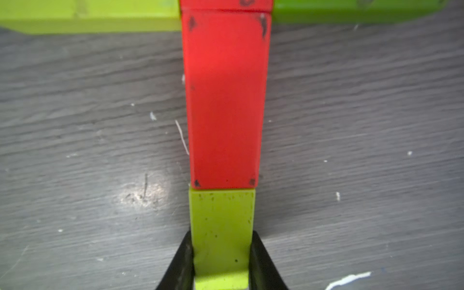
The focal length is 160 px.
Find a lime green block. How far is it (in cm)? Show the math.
Location: (221, 208)
Opposite edges: (192, 239), (251, 239)
Size in pixels = 251 − 192 = 59 px
Real size ≈ 2.7 cm
Depth = focal length × real size / size in pixels = 160 × 2.7 / 59 = 7.3 cm
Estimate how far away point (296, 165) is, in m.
0.084
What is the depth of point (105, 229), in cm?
9.1
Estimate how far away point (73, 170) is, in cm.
7.9
